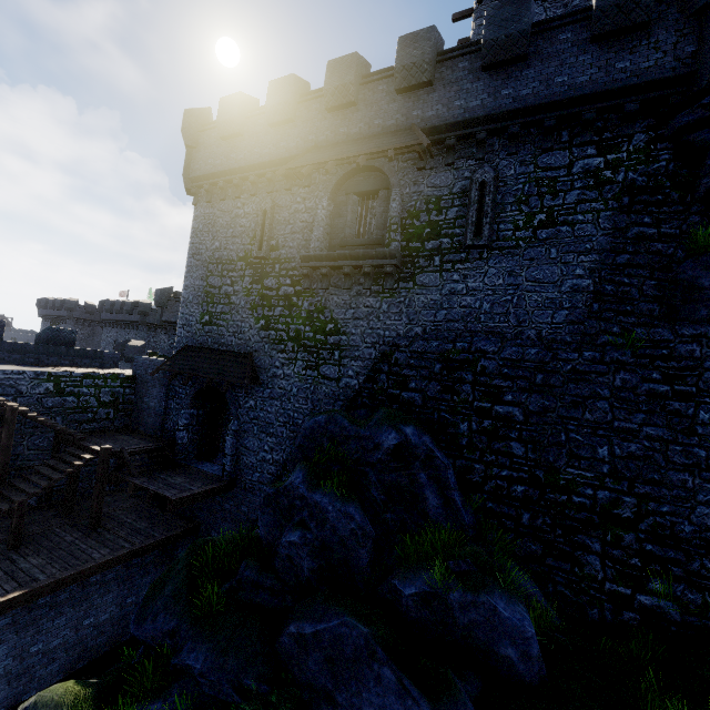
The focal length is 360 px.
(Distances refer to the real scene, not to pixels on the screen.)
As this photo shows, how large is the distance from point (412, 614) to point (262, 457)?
29.9 ft

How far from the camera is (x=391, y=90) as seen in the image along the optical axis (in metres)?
13.2

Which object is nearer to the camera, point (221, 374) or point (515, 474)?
point (515, 474)

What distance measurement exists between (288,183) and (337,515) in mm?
13511

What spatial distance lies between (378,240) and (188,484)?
12.3m

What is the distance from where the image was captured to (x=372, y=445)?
9.86 metres

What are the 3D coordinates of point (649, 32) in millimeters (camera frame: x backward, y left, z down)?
(-9734, -8076, -8837)

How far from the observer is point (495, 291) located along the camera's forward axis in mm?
11289

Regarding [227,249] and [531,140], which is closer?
[531,140]

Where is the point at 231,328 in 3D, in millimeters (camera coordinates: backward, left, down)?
(-16344, 5695, -1200)

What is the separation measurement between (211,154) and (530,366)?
17.5 metres

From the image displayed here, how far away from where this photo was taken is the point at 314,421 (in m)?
11.1

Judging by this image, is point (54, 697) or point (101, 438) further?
point (101, 438)

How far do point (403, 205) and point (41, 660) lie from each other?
19.6 meters

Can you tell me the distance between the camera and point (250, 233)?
16375mm

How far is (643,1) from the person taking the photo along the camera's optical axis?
9.48m

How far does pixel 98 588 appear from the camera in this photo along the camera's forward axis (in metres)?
12.9

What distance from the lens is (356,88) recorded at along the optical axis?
13.7 meters

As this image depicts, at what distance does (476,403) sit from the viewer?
10.7m

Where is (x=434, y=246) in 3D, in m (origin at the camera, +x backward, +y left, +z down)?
(-12.34, -2.76, -3.76)

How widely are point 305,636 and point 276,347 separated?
10071mm

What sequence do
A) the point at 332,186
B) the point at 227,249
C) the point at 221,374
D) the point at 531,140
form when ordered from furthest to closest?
the point at 227,249, the point at 221,374, the point at 332,186, the point at 531,140

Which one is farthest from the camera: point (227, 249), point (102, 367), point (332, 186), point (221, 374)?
point (102, 367)
